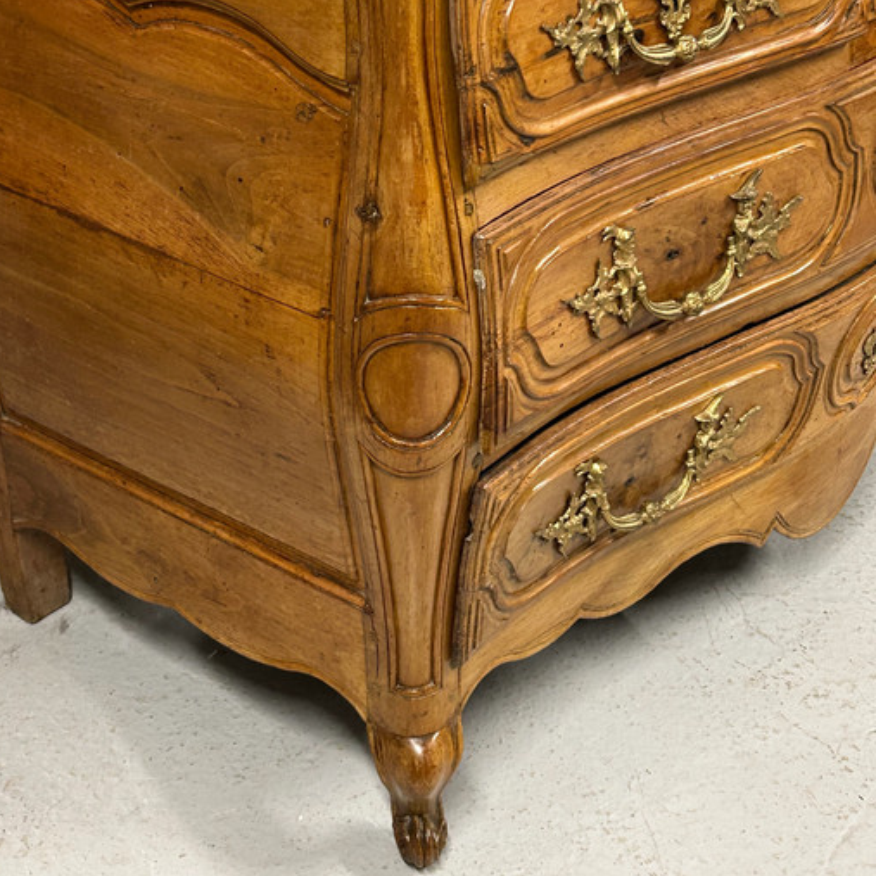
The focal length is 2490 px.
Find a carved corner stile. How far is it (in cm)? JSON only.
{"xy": [406, 361], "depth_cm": 200.3}
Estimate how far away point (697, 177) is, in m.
2.184
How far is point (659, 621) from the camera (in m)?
2.568
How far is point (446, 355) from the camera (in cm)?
201.5
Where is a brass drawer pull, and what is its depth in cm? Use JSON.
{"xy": [676, 2], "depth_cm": 206.6}
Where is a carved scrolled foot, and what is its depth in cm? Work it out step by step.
Position in the image: (417, 787)
Endpoints: (415, 736), (420, 869)
Size in the image = sqrt((420 - 415)^2 + (869 - 736)^2) = 133 px
Real size ≈ 12.0 cm
Distance from the camera = focal length * real size / size in the image = 2490 * 12.0 / 133 = 224.7 cm
